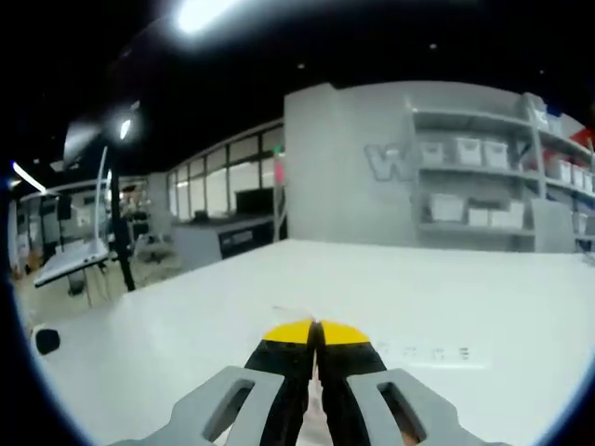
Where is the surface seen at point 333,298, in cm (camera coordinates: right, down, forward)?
(5.0, 14.6, 40.7)

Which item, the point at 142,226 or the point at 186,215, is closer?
the point at 142,226

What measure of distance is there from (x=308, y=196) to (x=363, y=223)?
2.836ft

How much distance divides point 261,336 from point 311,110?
2.949 metres

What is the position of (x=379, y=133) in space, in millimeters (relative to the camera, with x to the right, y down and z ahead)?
(921, -1299, 2277)

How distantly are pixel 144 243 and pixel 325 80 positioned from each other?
374.3cm

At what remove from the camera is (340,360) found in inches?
2.71

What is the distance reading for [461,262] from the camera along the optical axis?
0.529m

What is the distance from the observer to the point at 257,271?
0.588 m

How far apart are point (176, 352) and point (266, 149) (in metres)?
3.753

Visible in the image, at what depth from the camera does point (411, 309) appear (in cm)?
32.6

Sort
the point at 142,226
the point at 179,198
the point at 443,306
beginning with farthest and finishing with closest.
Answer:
the point at 179,198
the point at 142,226
the point at 443,306

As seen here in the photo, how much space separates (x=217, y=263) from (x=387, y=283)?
57.8cm

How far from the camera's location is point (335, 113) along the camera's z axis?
241.1cm

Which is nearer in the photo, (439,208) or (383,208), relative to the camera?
(439,208)

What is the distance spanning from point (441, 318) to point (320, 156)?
2.627 m

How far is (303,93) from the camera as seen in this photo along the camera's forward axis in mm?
2480

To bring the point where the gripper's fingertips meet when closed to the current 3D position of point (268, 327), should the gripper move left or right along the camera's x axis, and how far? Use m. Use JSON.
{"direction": "left", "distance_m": 0.084}

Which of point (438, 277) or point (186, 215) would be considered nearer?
point (438, 277)

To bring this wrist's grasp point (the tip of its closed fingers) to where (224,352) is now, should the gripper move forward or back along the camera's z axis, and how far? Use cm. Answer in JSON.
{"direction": "forward", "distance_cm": 10.6}

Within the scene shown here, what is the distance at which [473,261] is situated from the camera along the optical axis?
1.694 ft

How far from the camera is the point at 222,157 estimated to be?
12.662ft

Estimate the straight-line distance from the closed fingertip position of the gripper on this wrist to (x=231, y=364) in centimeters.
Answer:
19.4

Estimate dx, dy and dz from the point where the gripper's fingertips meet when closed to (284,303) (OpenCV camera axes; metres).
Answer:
(-0.067, 0.098, 0.268)

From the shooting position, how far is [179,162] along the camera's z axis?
13.495 feet

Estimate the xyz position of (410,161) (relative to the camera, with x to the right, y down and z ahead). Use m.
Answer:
(1.287, -0.900, 2.194)

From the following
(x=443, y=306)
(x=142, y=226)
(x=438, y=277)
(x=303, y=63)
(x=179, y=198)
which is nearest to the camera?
(x=443, y=306)
